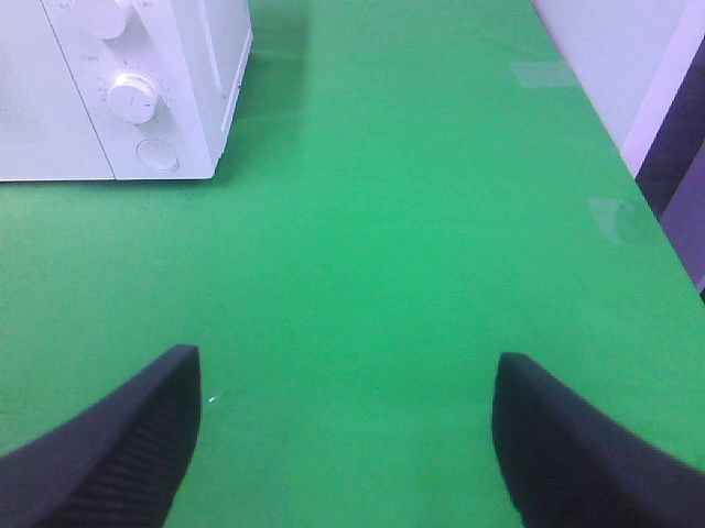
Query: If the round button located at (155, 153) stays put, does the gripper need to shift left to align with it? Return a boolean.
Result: true
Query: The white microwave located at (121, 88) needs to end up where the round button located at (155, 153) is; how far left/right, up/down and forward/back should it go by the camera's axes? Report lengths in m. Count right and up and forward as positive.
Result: [+0.004, -0.040, +0.062]
